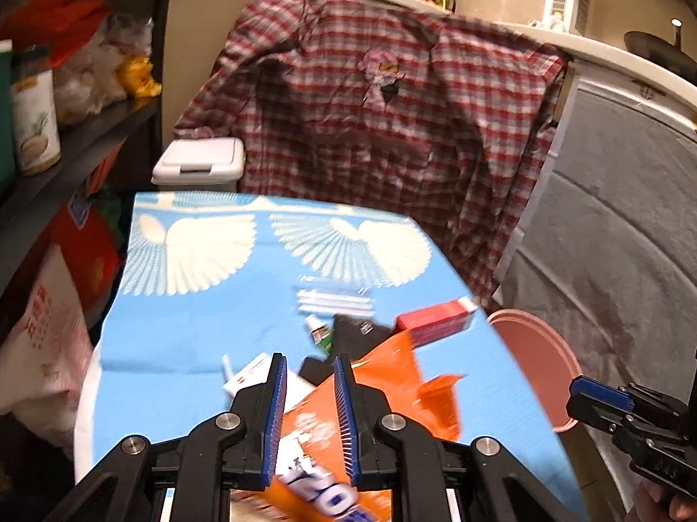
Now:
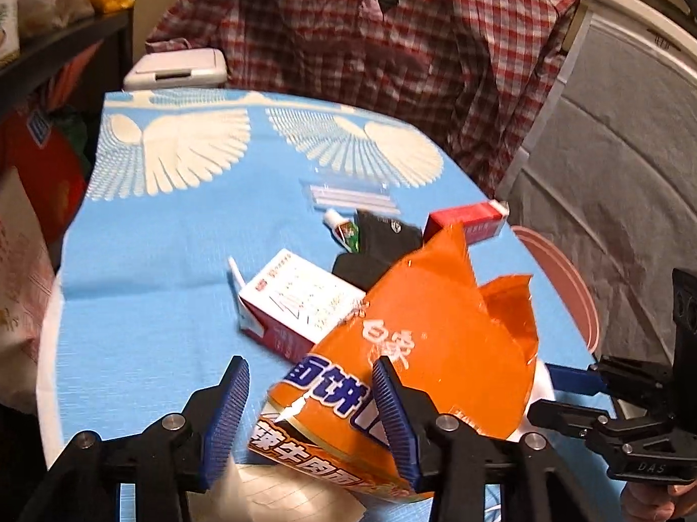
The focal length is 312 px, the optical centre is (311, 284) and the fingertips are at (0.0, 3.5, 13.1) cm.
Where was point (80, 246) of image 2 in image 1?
[114, 331]
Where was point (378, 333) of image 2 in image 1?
[306, 423]
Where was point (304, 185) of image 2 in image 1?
[295, 291]
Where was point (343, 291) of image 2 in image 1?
[298, 389]
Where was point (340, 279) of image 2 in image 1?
[303, 379]
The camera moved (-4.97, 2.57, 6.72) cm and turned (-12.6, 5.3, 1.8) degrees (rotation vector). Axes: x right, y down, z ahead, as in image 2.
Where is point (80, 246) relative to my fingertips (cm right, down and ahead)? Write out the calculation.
Same point in image 1: (114, 331)
Lens distortion: too large to triangulate
Depth by eye ≈ 18.1 cm
Right of the camera ≈ -16.9 cm
Down from the camera ≈ -2.8 cm
Offset = (right, down, depth) − fingertips = (-16.9, -2.8, 18.1) − (0.0, 3.5, 13.1) = (-16.9, -6.3, 5.0) cm
Between the fingers? no
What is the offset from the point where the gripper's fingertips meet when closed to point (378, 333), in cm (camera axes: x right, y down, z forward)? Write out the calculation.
Same point in image 1: (306, 423)
Lens distortion: small
Corrected for the turn = (306, 423) rotated by (12.6, -5.3, -1.8) degrees = (281, 348)
Disparity in x = 281 − 378 = -97 px
Pixels from centre = 281 − 311 = -30 px
Depth = (focal length × move right − pixels from centre × move ahead) ÷ disparity = (312 × (-4.97) − (-30) × 6.72) ÷ (-97) = (-1550.64 − (-201.6)) ÷ (-97) = -1349.04 ÷ (-97) = 13.9 cm
Right of the camera = (x − centre x) × depth ÷ focal length = (378 − 311) × 13.9 ÷ 312 = 3.0 cm
Down from the camera = (y − centre y) × depth ÷ focal length = (333 − 284) × 13.9 ÷ 312 = 2.2 cm
Offset = (right, down, depth) − fingertips = (3.0, 2.2, 13.9) − (0.0, 3.5, 13.1) = (3.0, -1.3, 0.8) cm
Between the fingers? maybe
